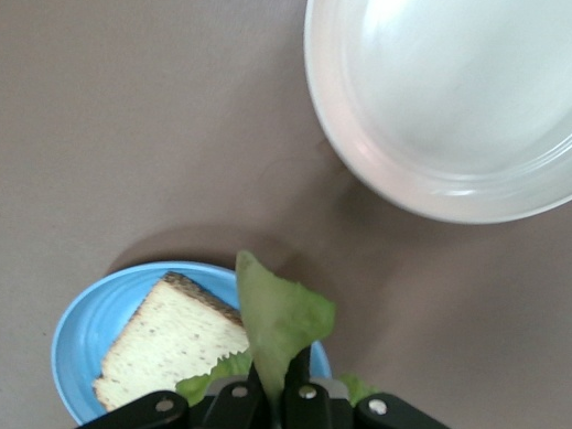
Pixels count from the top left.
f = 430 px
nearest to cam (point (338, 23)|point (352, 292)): point (338, 23)
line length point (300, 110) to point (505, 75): 4.6 inches
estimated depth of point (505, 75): 9.0 inches
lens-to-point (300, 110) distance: 10.0 inches
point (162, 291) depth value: 11.4 inches
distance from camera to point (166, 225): 11.5 inches
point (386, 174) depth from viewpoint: 9.6 inches
